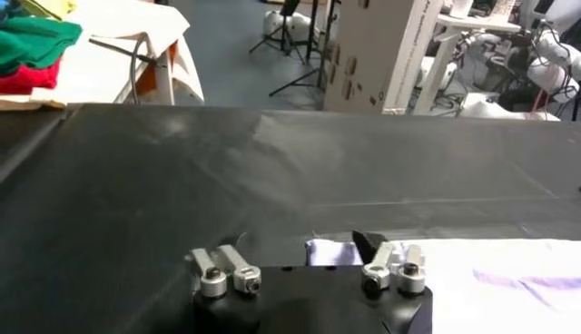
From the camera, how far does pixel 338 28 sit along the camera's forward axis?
160.7 centimetres

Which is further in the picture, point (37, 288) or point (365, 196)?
point (365, 196)

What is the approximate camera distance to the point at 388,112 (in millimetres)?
1235

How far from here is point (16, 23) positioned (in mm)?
404

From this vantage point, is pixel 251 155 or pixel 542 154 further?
pixel 542 154

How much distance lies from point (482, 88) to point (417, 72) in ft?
7.303

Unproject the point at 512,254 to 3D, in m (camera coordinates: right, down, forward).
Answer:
(0.176, 0.069, 0.234)

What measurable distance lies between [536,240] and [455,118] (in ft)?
0.744

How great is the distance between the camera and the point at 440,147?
1.195 feet

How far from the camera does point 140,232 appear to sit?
219 millimetres

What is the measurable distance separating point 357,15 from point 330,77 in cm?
42.2

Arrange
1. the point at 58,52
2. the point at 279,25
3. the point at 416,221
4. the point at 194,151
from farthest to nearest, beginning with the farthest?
the point at 279,25, the point at 58,52, the point at 194,151, the point at 416,221

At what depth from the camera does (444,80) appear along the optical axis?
266.0 cm

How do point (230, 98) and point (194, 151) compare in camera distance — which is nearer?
point (194, 151)

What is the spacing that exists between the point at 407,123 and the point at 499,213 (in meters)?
0.163

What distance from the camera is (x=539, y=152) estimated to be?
1.261 ft

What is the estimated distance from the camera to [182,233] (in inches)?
8.78

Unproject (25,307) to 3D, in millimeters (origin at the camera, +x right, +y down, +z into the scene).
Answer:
(-153, 81, 171)

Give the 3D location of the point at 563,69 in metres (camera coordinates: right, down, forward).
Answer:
(1.393, -0.502, 1.513)

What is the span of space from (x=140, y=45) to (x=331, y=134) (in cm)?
40.4

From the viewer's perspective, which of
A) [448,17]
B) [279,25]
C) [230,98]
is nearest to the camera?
[448,17]

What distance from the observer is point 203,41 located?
3103mm

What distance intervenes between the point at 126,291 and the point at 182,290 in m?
0.033
